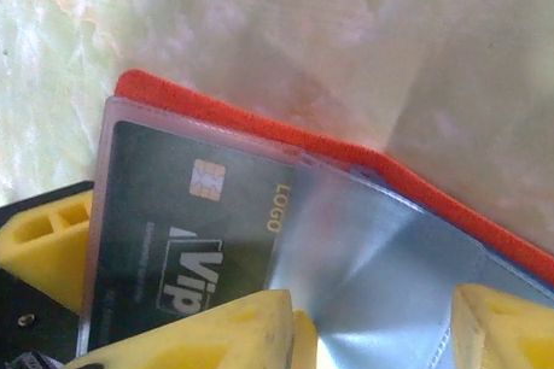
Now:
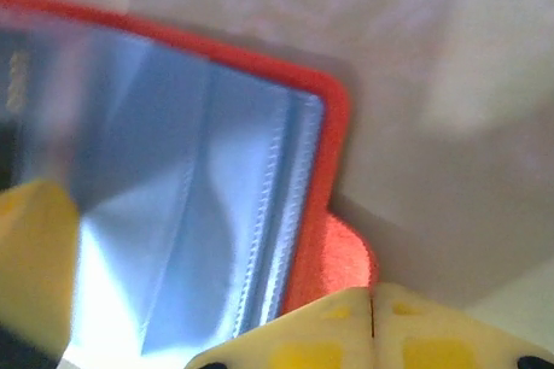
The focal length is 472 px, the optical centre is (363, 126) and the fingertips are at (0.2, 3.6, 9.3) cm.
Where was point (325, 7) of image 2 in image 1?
out of view
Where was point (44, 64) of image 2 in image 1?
[303, 196]
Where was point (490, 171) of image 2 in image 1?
out of view
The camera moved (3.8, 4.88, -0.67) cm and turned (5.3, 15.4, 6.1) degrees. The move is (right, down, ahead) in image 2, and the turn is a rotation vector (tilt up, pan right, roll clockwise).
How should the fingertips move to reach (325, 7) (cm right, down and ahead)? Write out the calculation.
In image 1: out of view, so can't triangulate
Depth ≈ 10.8 cm
Right of the camera = (x - centre x) * depth / focal length = (325 - 363) * 10.8 / 472 = -0.9 cm
Down from the camera = (y - centre y) * depth / focal length = (7 - 126) * 10.8 / 472 = -2.7 cm
From the fingertips = (right, down, depth) - fingertips = (-0.9, -2.7, 10.8) - (0.2, 3.6, 9.3) = (-1.1, -6.3, 1.5) cm
Between the fingers? no
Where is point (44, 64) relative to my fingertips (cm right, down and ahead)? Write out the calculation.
In image 1: (303, 196)
Lens distortion: small
With the camera's turn undone = (303, 196) rotated by (-5.3, -15.4, -6.1) degrees = (175, 262)
Parallax in y = 262 - 64 = 198 px
Pixels from centre = 262 - 126 = 136 px
Depth = (focal length * move down - pixels from centre * move ahead) / parallax = (472 * 4.88 - 136 * (-0.67)) / 198 = (2303.36 - (-91.12)) / 198 = 2394.48 / 198 = 12.1 cm
Right of the camera = (x - centre x) * depth / focal length = (44 - 363) * 12.1 / 472 = -8.2 cm
Down from the camera = (y - centre y) * depth / focal length = (64 - 126) * 12.1 / 472 = -1.6 cm
From the fingertips = (right, down, depth) - fingertips = (-8.2, -1.6, 12.1) - (0.2, 3.6, 9.3) = (-8.4, -5.2, 2.8) cm
Between the fingers? no
